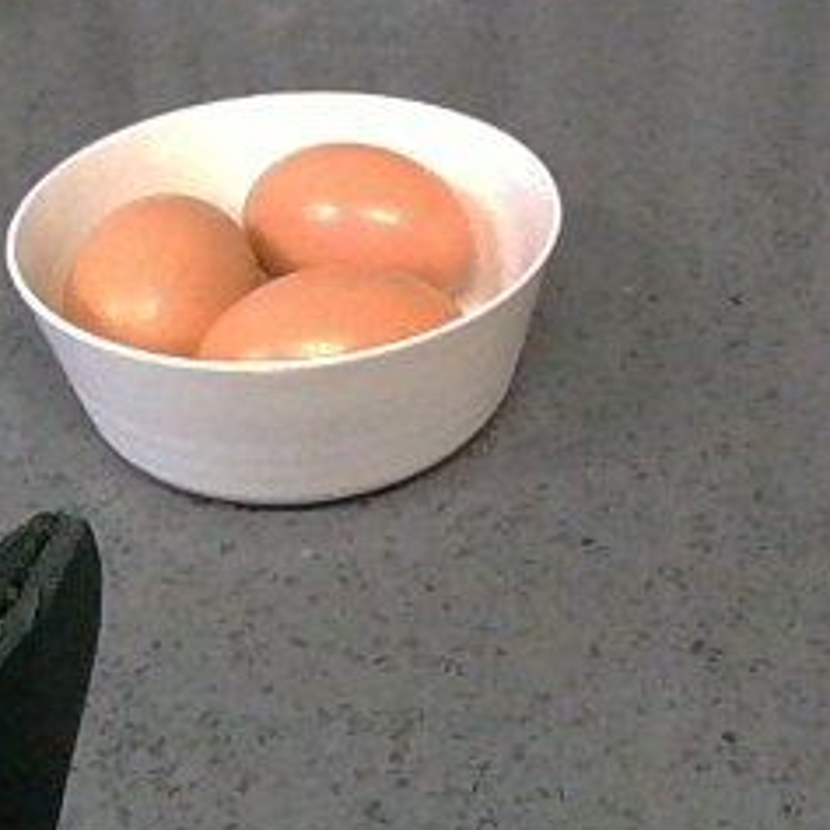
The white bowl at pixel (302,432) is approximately 0.11 meters in width.
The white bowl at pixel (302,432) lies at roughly 0.27 meters from the camera.
